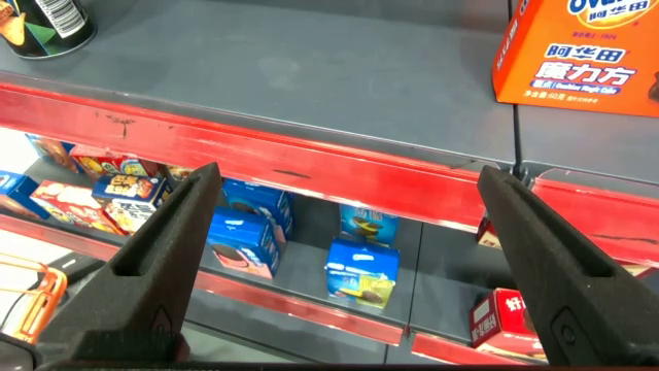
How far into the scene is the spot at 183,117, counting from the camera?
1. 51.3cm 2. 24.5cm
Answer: 2
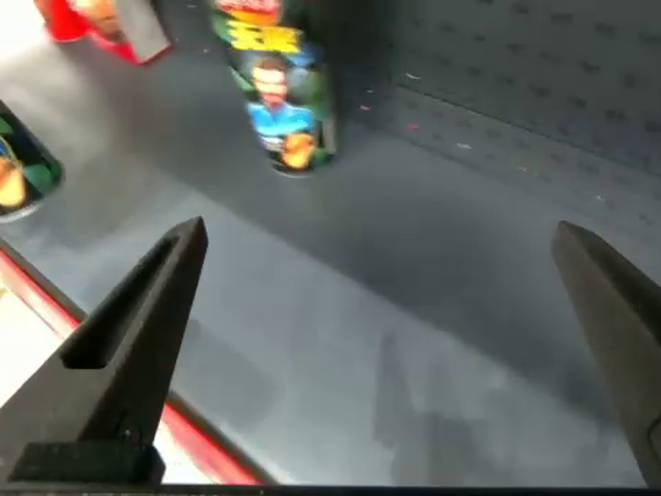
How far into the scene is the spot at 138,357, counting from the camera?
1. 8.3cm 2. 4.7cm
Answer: 1
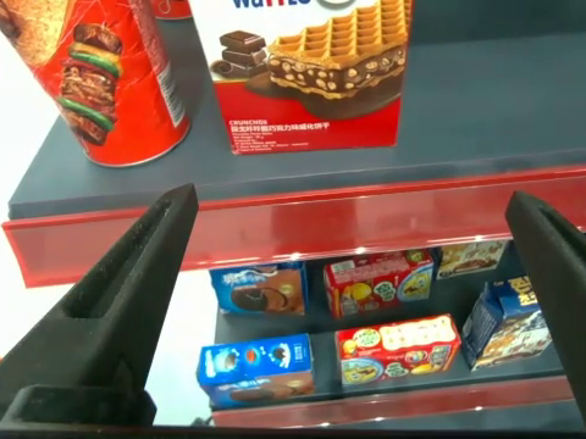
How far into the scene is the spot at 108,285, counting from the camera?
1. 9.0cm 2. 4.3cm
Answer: 1
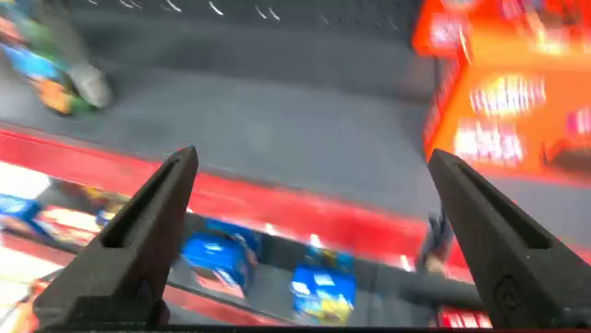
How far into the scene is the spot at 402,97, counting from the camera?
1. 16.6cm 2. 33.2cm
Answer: 2
